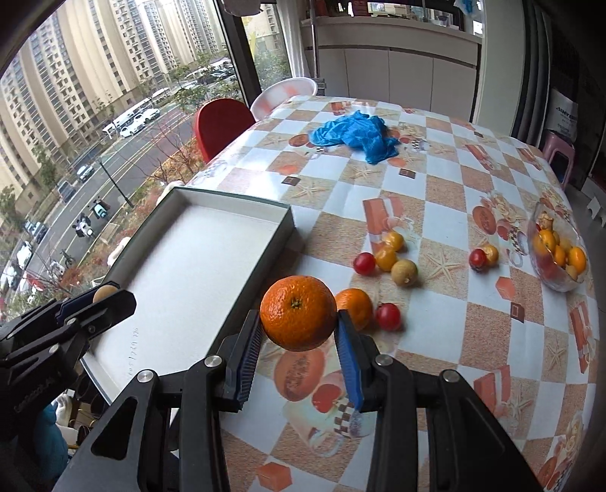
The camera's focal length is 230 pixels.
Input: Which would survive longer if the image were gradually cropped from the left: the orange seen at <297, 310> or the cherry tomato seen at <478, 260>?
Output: the cherry tomato
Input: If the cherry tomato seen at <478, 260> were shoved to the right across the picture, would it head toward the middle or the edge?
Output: the edge
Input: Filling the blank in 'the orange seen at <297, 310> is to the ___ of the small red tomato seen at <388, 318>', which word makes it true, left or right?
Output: left
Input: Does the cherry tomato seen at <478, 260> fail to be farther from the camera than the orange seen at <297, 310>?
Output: no
